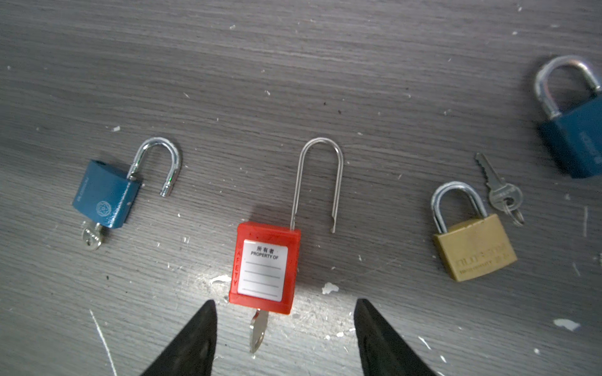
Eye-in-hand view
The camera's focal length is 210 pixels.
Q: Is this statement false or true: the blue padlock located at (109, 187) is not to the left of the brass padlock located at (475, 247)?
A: false
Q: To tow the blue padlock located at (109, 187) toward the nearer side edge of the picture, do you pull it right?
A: no
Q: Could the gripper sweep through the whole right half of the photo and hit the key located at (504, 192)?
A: yes
